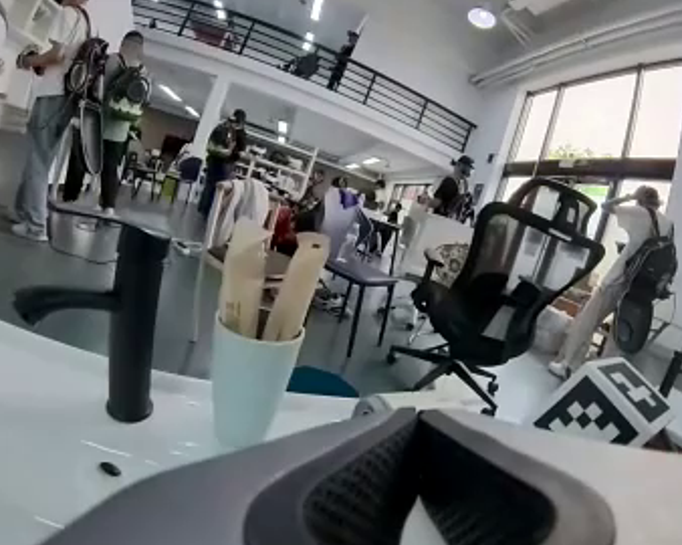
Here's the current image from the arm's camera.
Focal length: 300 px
I'd like the distance from the camera to the spot at (323,110). Round it.
Answer: 18 ft
I'd like the distance from the camera to the spot at (666,275). Round it.
Answer: 4 ft
I'd like the distance from the camera to the spot at (551,138). Round it.
Answer: 15 ft
I'd like the distance from the camera to the spot at (483,162). Round it.
Answer: 19 ft
